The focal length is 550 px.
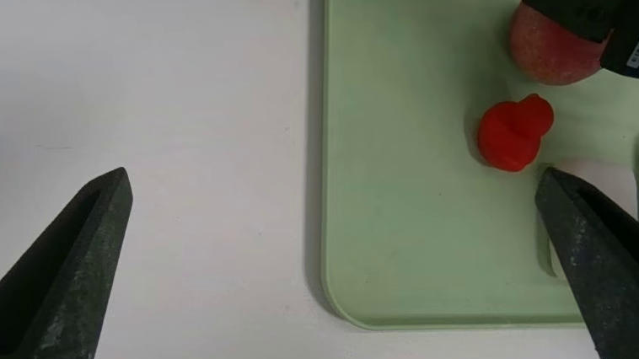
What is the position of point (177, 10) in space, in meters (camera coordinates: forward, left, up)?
(0.319, 0.084, 0.099)

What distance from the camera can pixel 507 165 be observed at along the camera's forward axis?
36.9 centimetres

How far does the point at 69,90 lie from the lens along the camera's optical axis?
287 mm

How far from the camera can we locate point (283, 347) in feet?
1.021

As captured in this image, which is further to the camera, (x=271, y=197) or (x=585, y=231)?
(x=271, y=197)

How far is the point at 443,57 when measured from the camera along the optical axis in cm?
38.5

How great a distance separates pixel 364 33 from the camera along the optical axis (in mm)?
364

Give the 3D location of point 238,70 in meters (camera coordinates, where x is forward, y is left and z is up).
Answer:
(0.327, 0.049, 0.065)

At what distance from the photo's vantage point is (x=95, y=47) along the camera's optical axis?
29.7cm

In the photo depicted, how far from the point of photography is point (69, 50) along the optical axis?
11.45 inches

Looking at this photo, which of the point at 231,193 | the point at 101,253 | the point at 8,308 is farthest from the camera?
the point at 231,193

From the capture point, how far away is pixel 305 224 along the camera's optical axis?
328 mm

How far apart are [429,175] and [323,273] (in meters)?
0.102

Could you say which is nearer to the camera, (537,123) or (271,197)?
(271,197)

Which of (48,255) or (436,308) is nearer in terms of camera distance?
(48,255)

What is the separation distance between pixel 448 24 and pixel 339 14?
0.084m

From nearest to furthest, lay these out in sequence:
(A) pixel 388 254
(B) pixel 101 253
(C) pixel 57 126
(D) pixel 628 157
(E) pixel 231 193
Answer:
(B) pixel 101 253
(C) pixel 57 126
(E) pixel 231 193
(A) pixel 388 254
(D) pixel 628 157

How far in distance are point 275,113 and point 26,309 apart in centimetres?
26.1

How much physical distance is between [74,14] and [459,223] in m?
0.269

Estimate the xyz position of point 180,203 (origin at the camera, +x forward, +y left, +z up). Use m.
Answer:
(0.301, 0.078, -0.014)

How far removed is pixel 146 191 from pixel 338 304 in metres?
0.127

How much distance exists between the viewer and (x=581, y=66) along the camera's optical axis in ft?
1.205

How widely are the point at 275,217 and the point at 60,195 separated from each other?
11.9cm
